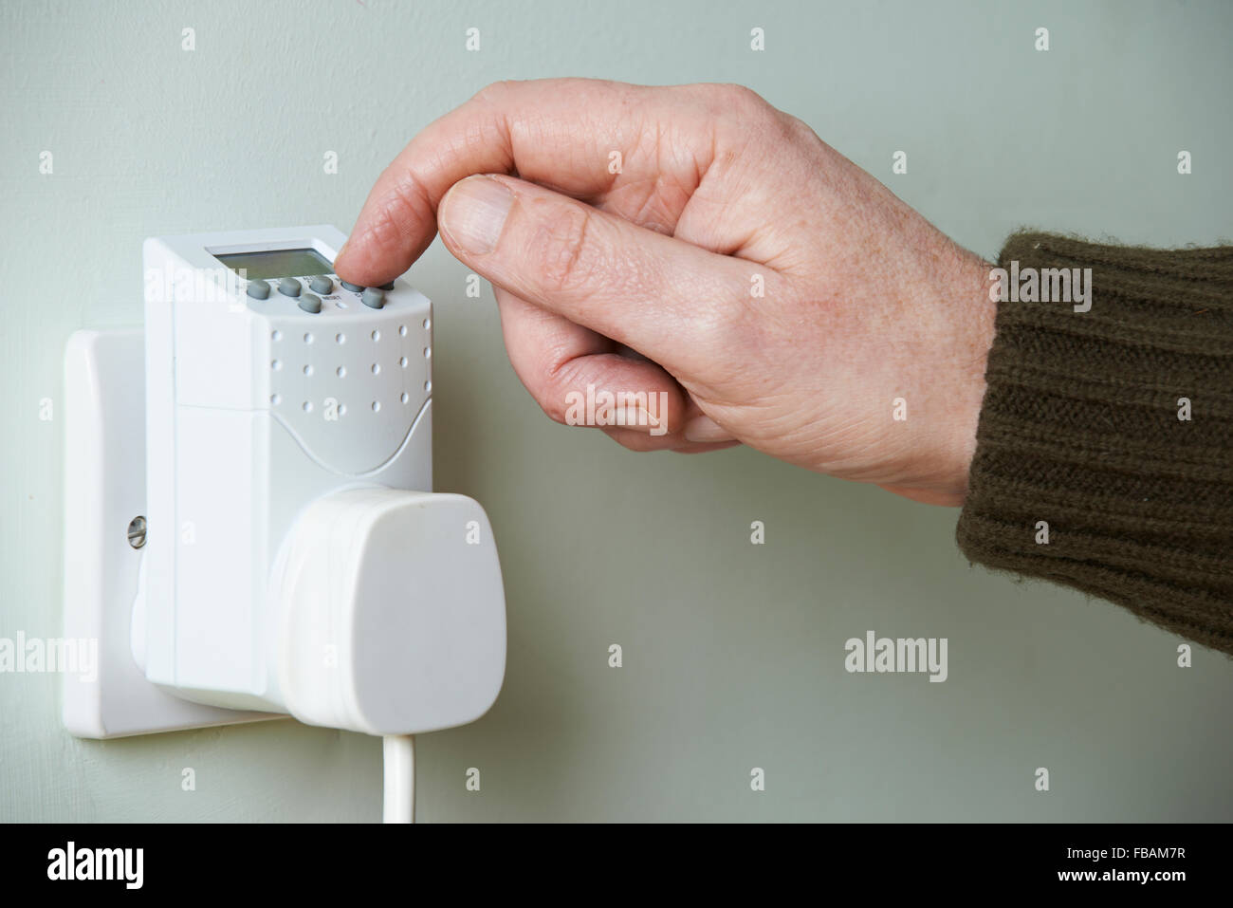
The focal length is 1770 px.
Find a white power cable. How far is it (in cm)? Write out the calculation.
Position in the image: (399, 777)
Opposite edges: (398, 734), (399, 822)
Apparent size = √((399 − 398)² + (822 − 734)²) = 88 px
Real size ≈ 1.7 cm
Distance = focal length × real size ÷ apparent size = 1770 × 1.7 ÷ 88 = 34.2 cm
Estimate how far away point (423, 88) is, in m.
0.387
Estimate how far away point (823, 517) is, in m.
0.443
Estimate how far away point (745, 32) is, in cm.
41.9
